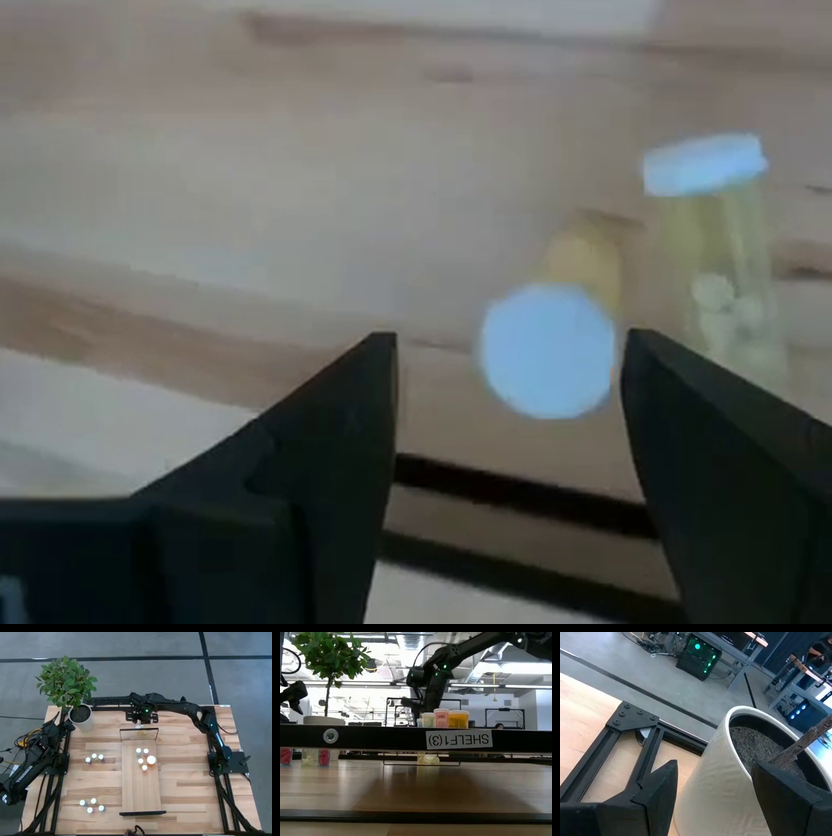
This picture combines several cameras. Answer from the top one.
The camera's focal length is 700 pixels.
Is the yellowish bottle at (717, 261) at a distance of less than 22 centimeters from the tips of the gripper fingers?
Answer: yes
